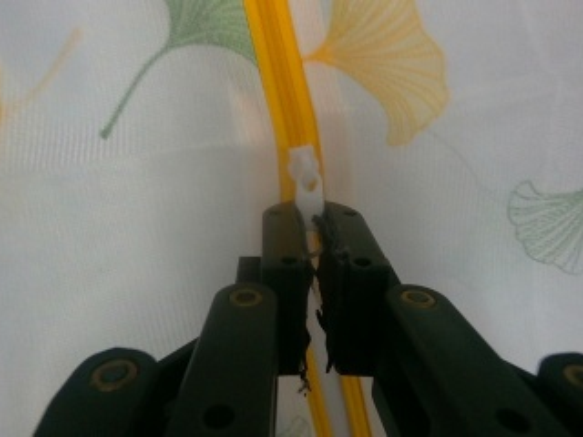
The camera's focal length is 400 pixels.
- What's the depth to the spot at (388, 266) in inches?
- ~3.0 inches
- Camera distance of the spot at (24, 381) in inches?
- ~4.3 inches
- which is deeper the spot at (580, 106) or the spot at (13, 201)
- the spot at (580, 106)
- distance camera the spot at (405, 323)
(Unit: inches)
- ~2.6 inches
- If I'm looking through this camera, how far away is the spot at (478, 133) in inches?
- ~5.8 inches
